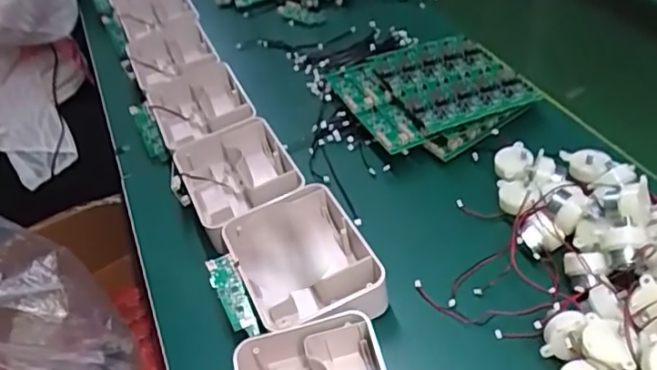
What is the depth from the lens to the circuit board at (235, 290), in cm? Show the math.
Edges: (216, 257), (250, 336)
Real size across the line of sight ~ 6.9 cm
Size in the image = sqrt((250 - 216)**2 + (336 - 257)**2) = 86 px
Focal length ~ 590 px
Distance from the camera = focal length * real size / size in the image = 590 * 6.9 / 86 = 47.3 cm
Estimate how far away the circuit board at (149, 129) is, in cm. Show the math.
Edges: (137, 105), (162, 162)
Real size across the line of sight ~ 6.9 cm
Size in the image = sqrt((162 - 137)**2 + (162 - 105)**2) = 62 px
Distance from the camera = focal length * real size / size in the image = 590 * 6.9 / 62 = 65.7 cm
